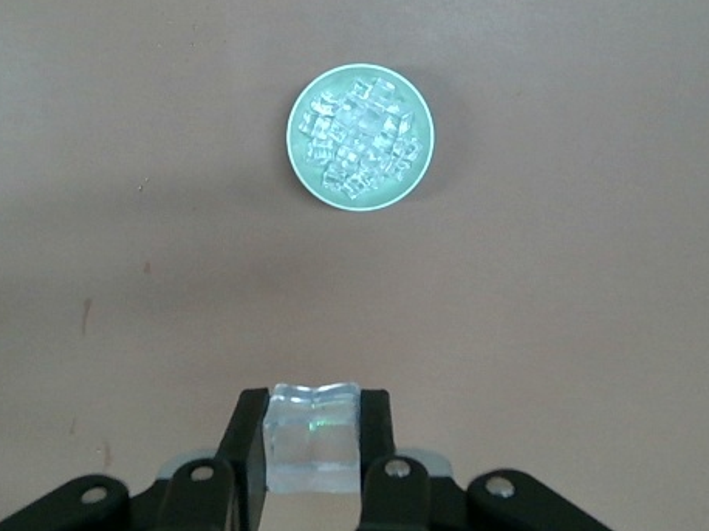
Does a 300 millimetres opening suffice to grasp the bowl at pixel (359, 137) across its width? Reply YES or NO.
YES.

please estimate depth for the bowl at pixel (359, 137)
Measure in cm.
Roughly 56.9 centimetres from the viewpoint.

